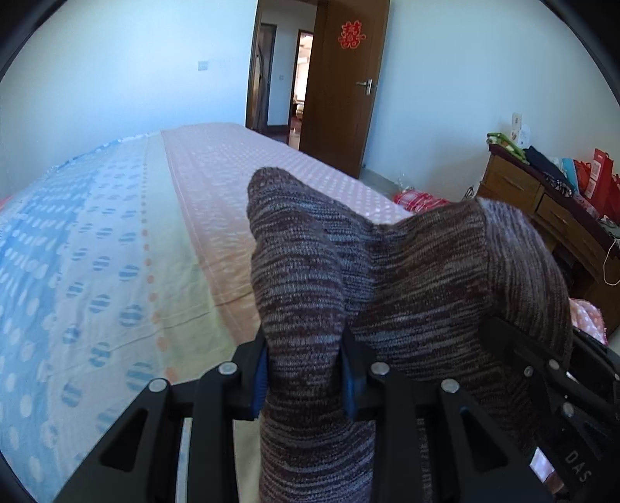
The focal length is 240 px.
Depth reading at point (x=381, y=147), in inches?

74.3 inches or so.

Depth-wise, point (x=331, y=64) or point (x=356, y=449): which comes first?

Point (x=356, y=449).

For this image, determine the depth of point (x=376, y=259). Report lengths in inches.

The camera is 5.1 inches from point (x=376, y=259).

